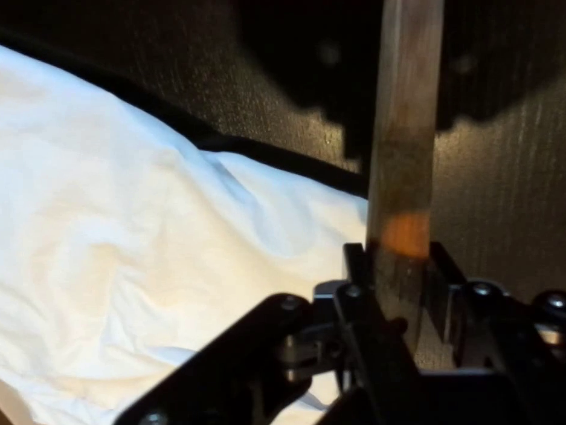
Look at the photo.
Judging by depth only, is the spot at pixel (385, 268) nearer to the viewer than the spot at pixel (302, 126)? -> Yes
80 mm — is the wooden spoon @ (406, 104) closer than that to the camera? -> No
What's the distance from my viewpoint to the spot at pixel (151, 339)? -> 265 mm
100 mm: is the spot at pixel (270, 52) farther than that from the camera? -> Yes
